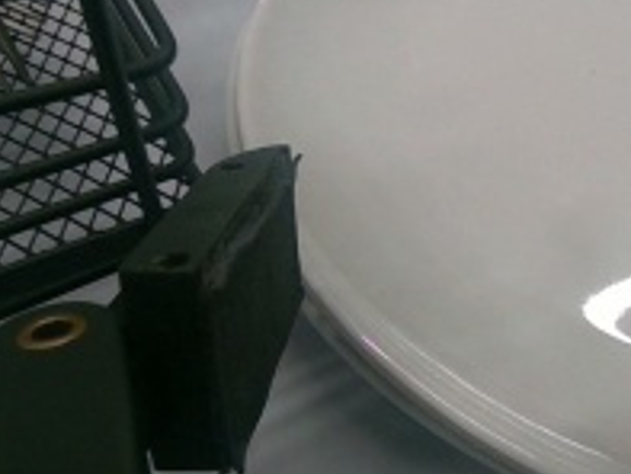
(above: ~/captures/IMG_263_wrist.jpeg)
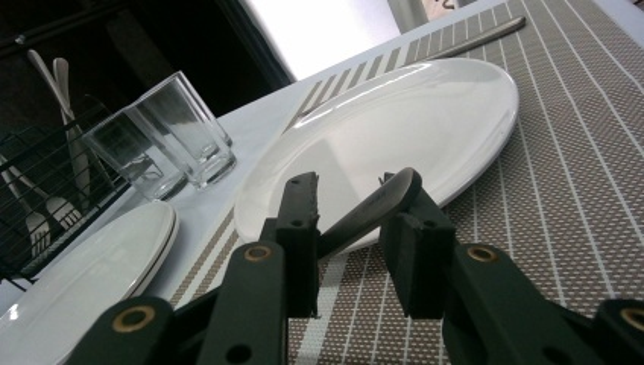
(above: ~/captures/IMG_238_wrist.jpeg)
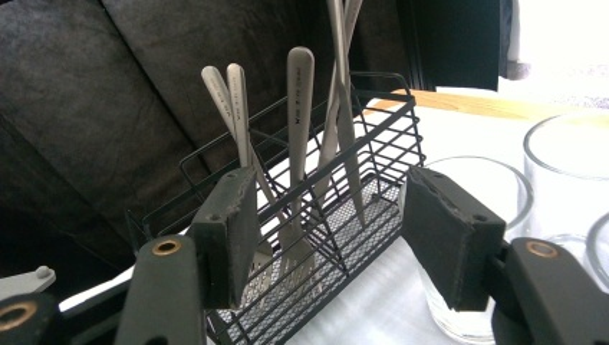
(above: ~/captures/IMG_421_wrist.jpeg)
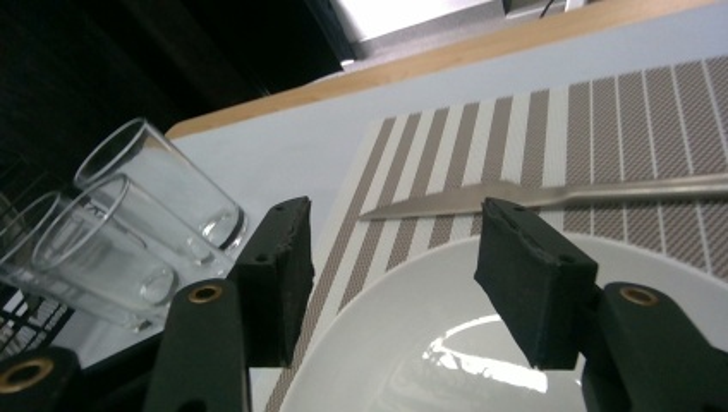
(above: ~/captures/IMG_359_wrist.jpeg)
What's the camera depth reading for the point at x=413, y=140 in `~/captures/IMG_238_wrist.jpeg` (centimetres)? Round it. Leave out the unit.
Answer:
22
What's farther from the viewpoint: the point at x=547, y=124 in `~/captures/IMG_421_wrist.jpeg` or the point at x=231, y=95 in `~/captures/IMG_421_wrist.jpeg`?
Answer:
point at x=231, y=95 in `~/captures/IMG_421_wrist.jpeg`
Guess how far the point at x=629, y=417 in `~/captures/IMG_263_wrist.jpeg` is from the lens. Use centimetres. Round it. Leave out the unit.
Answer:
12
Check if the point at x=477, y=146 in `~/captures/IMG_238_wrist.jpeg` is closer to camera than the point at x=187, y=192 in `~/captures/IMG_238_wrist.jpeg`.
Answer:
Yes.
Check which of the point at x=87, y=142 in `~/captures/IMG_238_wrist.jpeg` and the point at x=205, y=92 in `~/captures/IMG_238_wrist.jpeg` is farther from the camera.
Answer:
point at x=205, y=92 in `~/captures/IMG_238_wrist.jpeg`
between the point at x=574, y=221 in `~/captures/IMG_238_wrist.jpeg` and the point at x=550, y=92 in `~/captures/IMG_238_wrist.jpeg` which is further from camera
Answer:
point at x=550, y=92 in `~/captures/IMG_238_wrist.jpeg`
